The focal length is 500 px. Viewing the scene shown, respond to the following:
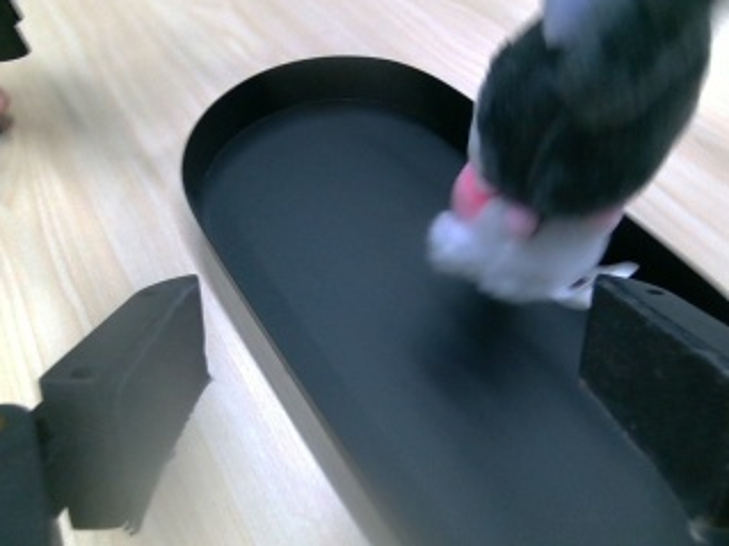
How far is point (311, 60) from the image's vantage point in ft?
0.92

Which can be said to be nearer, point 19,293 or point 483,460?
point 483,460

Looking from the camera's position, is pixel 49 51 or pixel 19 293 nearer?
pixel 19 293

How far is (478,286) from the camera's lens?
22.7cm

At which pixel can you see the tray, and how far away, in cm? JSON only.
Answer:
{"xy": [245, 124], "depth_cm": 28.9}

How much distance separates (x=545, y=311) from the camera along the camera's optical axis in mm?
219

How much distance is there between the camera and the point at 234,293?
0.749 ft

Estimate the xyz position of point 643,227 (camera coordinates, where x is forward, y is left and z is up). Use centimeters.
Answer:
(20.8, -11.6, 1.9)

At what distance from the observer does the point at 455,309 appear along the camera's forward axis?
0.721 ft

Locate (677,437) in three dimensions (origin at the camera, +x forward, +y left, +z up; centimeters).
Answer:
(7.6, -4.7, -2.5)

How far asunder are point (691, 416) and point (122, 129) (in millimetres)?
314

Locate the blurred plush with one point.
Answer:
[563, 145]

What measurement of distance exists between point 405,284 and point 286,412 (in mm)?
77

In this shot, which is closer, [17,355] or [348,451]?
[348,451]

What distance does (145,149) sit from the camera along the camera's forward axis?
285mm

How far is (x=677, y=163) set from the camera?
28.5 cm

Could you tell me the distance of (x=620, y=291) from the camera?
0.299 feet

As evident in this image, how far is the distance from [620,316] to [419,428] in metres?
0.12

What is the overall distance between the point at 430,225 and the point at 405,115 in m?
0.08
